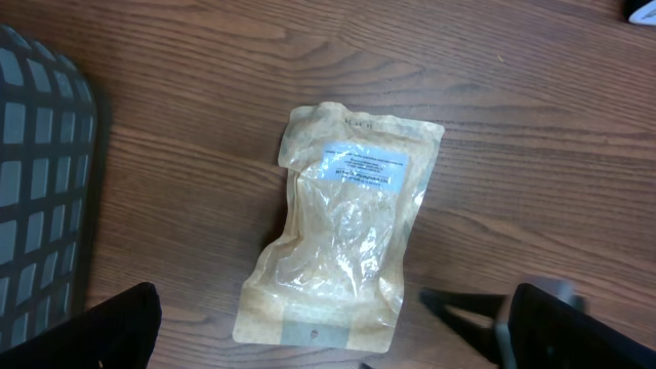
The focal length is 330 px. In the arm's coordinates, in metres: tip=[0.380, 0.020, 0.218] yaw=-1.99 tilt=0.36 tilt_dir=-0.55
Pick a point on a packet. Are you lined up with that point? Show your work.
Packet: pixel (322, 300)
Spot straight below the gripper: (317, 203)
Error right in the picture ~ 0.005 m
Error up in the picture ~ -0.089 m
Picture right, in the arm's axes = (cos(yaw), sin(yaw)) = (cos(-1.99), sin(-1.99)) = (-0.407, -0.913)
Picture up, in the arm's axes = (-sin(yaw), cos(yaw)) = (0.913, -0.407)
Move = error right * picture right + error up * picture up = 0.005 * (-0.407, -0.913) + (-0.089) * (0.913, -0.407) = (-0.083, 0.032) m
New position = tip + move = (0.380, 0.020) + (-0.083, 0.032) = (0.297, 0.052) m
Distance to move = sqrt((-0.083)**2 + 0.032**2) = 0.089 m
Lined up (within 0.02 m)? 0.089 >= 0.02, so no
